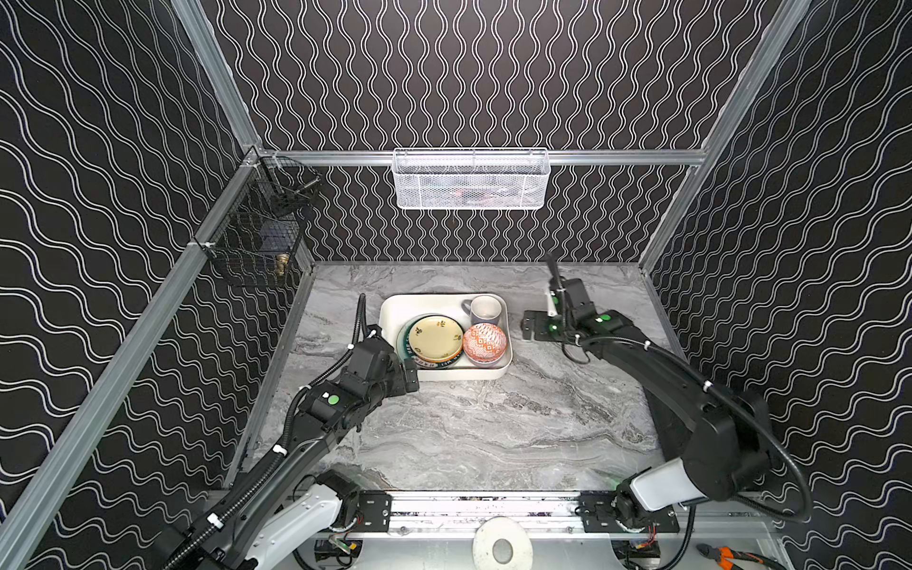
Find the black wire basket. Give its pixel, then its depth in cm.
(254, 242), 95.6 cm
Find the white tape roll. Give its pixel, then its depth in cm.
(489, 530), 73.4 cm
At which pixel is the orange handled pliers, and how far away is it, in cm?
(725, 556), 70.1 cm
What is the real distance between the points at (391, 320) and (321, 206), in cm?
41.5
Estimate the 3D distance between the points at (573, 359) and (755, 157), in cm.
63.8
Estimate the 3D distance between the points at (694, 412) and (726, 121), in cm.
78.3
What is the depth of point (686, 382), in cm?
48.5
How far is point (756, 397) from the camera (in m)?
0.447
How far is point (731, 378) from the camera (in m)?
0.866
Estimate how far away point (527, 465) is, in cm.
82.5
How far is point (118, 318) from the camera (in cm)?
56.8
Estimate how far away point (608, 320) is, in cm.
61.2
